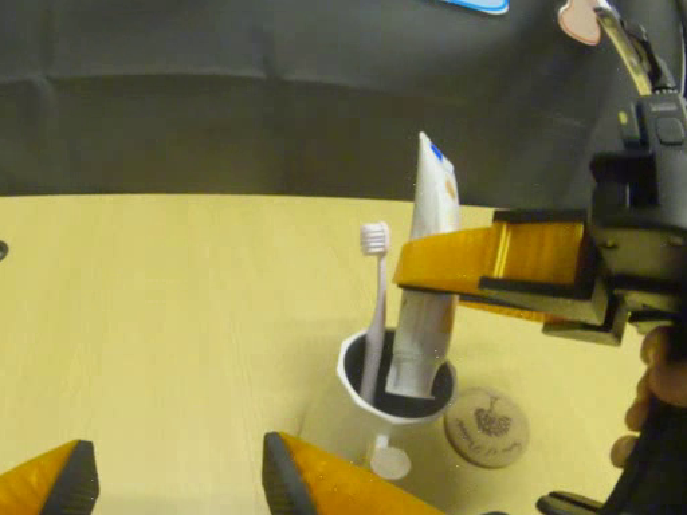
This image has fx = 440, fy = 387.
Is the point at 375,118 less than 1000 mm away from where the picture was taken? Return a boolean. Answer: true
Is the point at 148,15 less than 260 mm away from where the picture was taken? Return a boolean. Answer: false
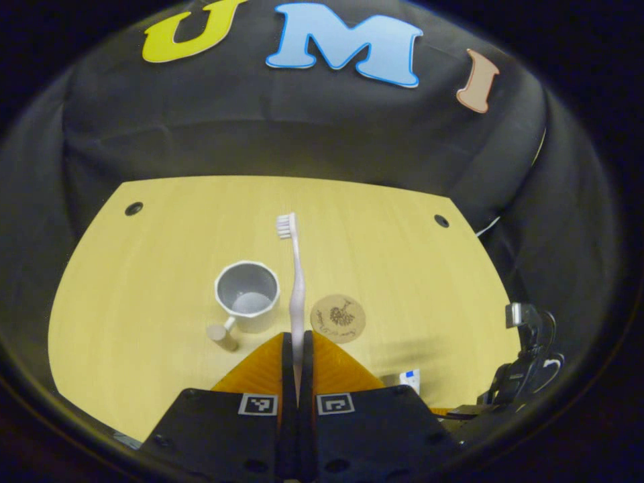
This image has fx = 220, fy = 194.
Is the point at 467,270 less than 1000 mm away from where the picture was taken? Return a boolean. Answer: true
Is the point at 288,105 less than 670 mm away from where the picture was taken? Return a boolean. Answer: true
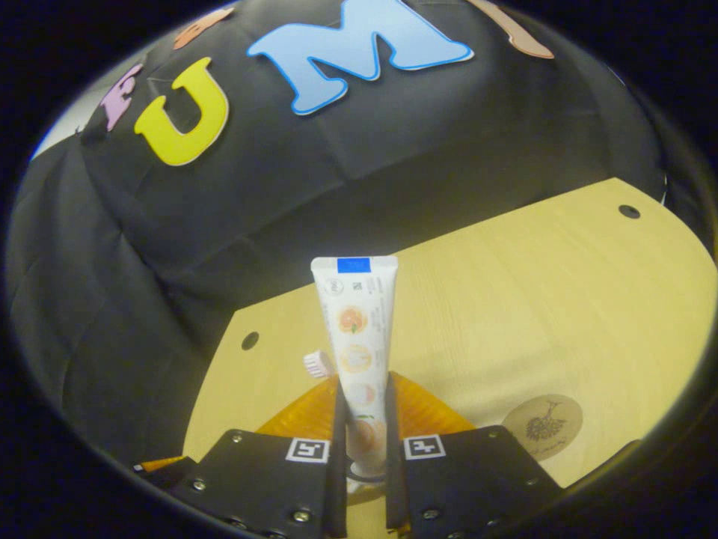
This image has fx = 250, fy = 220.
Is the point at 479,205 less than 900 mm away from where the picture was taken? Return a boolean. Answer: true
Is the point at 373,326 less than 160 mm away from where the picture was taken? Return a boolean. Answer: true
